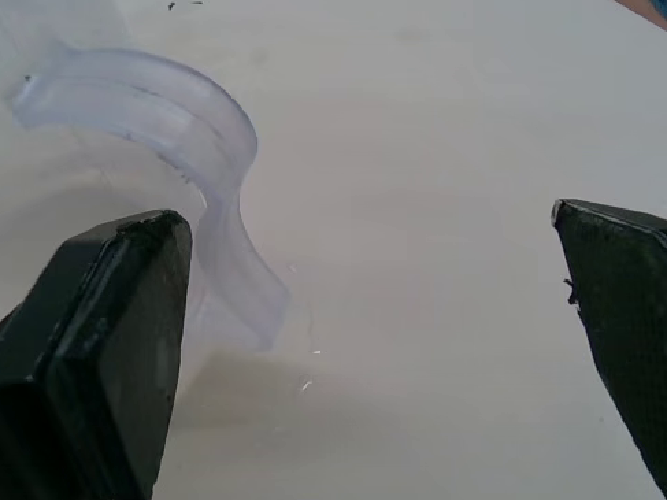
Which is farther away in this picture, the spot at pixel column 88, row 304 or the spot at pixel column 262, row 56?
Answer: spot at pixel column 262, row 56
How far does the camera sit from the spot at pixel column 159, row 213 in centimeters? Number only.
Answer: 9.2
How far apart are the spot at pixel column 88, row 304 and the spot at pixel column 66, row 277 in real space, point to point in centimeters? Number only.
Answer: 0.6
